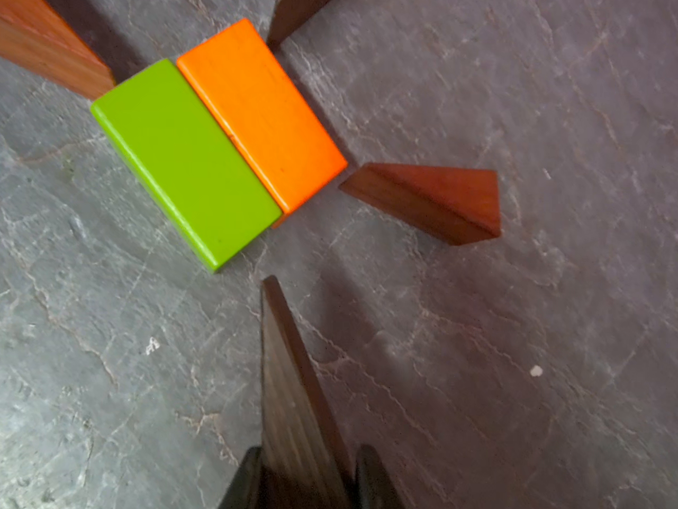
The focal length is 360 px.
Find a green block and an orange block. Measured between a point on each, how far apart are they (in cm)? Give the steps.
Green block: at (167, 135), depth ≈ 11.3 cm
Orange block: at (237, 78), depth ≈ 12.1 cm
Offset in the image plane ≈ 2.9 cm
Depth offset = 12.1 - 11.3 = 0.8 cm
Straight-line distance = sqrt(offset in the image plane^2 + depth offset^2) = sqrt(2.9^2 + 0.8^2) = 3.0 cm
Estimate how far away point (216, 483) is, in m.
0.136
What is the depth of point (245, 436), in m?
0.140
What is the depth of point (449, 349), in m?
0.169
